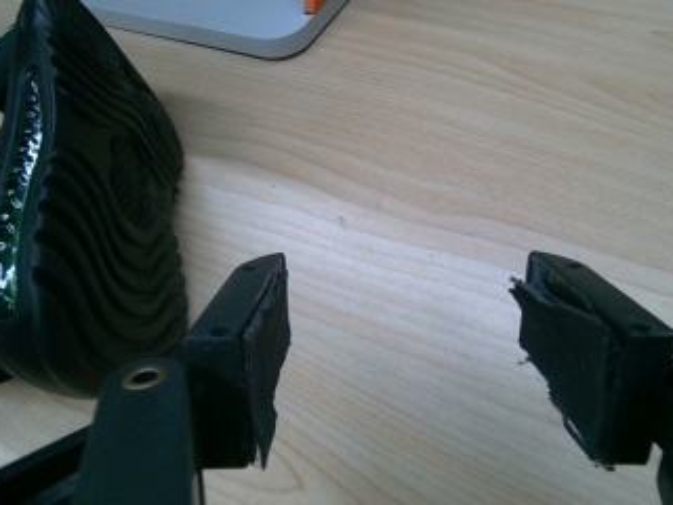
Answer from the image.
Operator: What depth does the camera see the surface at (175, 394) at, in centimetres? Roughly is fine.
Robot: About 6 cm.
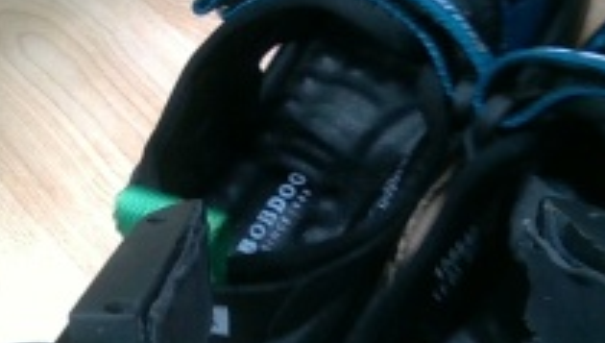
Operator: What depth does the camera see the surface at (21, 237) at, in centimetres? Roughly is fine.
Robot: About 23 cm.
